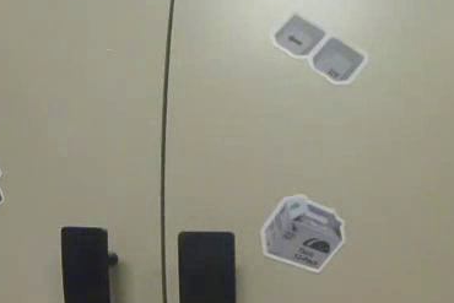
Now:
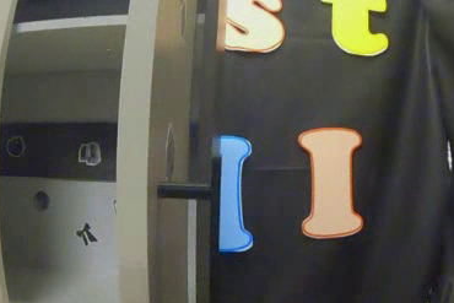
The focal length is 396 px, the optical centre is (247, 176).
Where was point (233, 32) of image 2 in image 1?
hidden
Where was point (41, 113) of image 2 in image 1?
hidden
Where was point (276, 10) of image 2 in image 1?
hidden
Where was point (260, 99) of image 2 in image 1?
hidden
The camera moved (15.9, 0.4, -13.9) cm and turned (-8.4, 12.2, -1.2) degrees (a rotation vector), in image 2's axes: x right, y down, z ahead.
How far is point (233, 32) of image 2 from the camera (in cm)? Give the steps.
Match in image 1: hidden, so can't triangulate
Depth by eye ≈ 92.6 cm
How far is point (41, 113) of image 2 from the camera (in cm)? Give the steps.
Match in image 1: hidden, so can't triangulate
Depth by eye ≈ 66.3 cm
